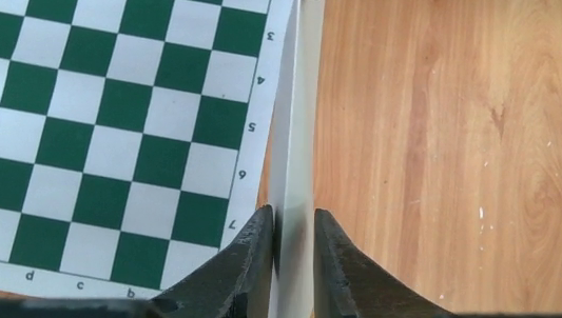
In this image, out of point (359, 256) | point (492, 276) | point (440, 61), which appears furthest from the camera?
point (440, 61)

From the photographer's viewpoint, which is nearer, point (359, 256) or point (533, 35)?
point (359, 256)

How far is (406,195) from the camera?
1.130ft

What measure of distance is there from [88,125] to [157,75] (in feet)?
0.21

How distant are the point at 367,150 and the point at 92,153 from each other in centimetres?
20.8

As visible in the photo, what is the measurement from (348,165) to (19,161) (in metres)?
0.25

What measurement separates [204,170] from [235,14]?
126mm

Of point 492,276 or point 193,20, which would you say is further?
point 193,20

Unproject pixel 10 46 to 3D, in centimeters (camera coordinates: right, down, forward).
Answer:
(-20.8, -8.6, 35.7)

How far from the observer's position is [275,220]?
138 mm

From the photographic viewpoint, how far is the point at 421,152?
0.35 meters

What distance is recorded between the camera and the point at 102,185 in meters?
0.34

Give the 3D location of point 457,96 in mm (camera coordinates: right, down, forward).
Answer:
(139, -50, 355)

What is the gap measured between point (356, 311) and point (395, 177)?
0.937ft

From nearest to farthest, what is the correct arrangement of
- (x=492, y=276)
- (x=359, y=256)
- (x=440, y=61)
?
(x=359, y=256) < (x=492, y=276) < (x=440, y=61)

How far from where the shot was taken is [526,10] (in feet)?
1.20

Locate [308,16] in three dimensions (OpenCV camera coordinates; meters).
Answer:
(0.008, -0.043, 0.137)

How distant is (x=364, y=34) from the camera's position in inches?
14.25

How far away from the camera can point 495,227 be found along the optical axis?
341mm

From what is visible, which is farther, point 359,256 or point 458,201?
point 458,201

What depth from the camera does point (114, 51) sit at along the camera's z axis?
357 mm

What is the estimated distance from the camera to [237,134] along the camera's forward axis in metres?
0.35

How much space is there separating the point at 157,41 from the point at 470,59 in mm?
248
